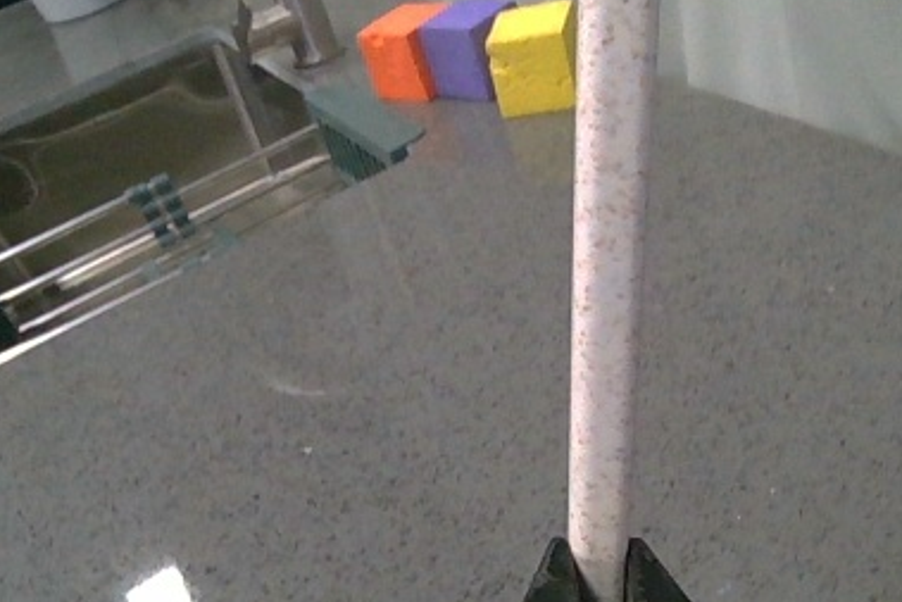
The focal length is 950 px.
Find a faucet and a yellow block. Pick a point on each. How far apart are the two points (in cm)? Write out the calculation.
Faucet: at (293, 22), depth ≈ 87.6 cm
Yellow block: at (531, 44), depth ≈ 66.4 cm
Difference across the image ≈ 23.0 cm
Depth difference = 87.6 - 66.4 = 21.2 cm
Total distance = √(difference across the image² + depth difference²) = √(23.0² + 21.2²) = 31.3 cm
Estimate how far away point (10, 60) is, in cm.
121.5
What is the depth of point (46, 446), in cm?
52.8
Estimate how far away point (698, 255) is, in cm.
51.8
